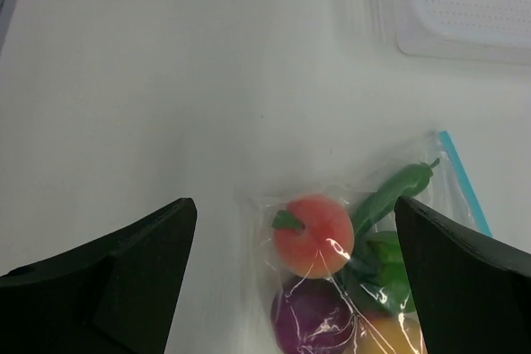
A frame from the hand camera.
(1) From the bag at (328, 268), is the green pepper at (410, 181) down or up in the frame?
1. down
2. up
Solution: 2
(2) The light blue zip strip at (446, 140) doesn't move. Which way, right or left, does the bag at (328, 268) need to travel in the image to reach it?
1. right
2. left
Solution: 1
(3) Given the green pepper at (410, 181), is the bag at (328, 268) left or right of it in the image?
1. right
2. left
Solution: 2
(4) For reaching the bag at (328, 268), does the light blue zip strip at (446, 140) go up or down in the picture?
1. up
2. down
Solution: 2
